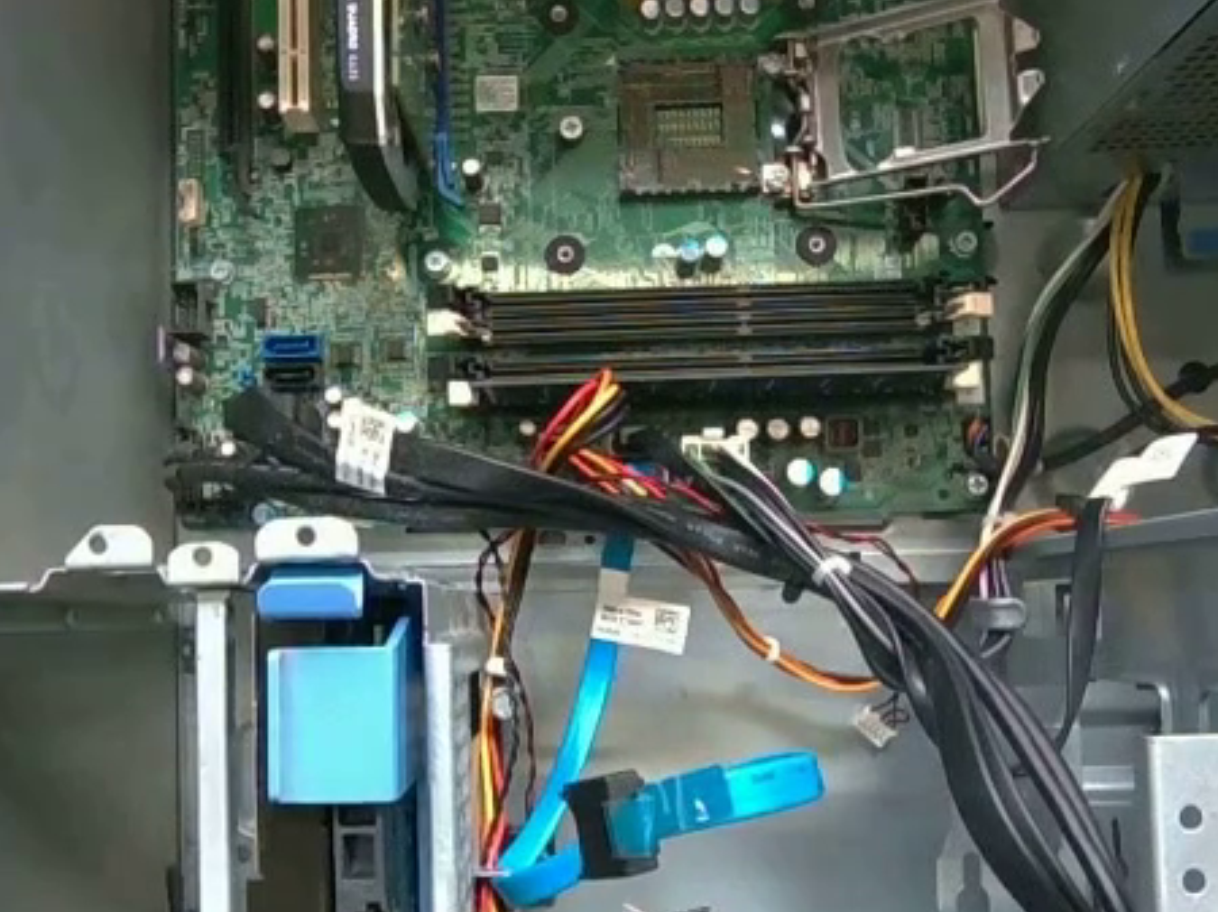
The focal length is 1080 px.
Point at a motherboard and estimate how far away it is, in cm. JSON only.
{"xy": [510, 147], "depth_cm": 32.5}
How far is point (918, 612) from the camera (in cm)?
24.7
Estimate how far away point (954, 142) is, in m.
0.314
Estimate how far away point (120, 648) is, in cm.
29.2
